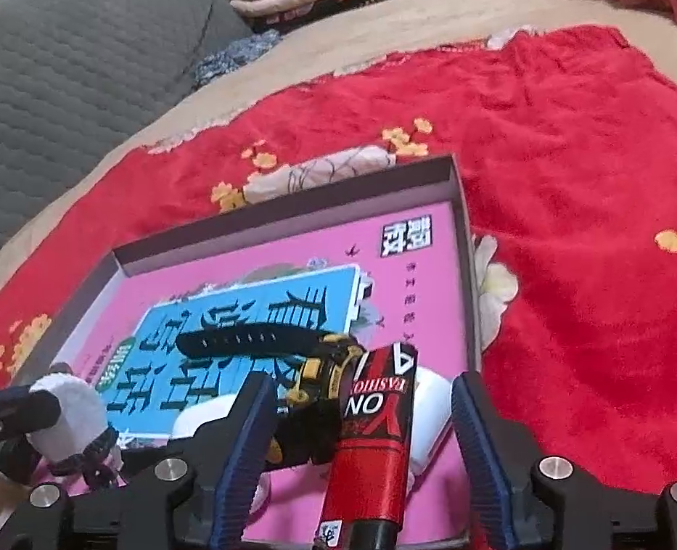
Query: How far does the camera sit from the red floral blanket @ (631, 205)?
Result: From the lens, the red floral blanket @ (631, 205) is about 22 cm away.
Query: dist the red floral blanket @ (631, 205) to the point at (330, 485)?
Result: The vector from the red floral blanket @ (631, 205) to the point at (330, 485) has a length of 22 cm.
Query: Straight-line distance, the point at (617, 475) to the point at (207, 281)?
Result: As the crow flies, the point at (617, 475) to the point at (207, 281) is 28 cm.
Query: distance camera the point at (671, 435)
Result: Along the camera's viewing axis, the point at (671, 435) is 12 cm out.
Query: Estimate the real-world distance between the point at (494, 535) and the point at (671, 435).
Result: The vector from the point at (494, 535) to the point at (671, 435) has a length of 10 cm.
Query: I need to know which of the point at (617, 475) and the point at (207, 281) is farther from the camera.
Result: Between the point at (617, 475) and the point at (207, 281), the object deeper in the scene is the point at (207, 281).
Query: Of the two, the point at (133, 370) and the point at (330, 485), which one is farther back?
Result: Between the point at (133, 370) and the point at (330, 485), the object deeper in the scene is the point at (133, 370).
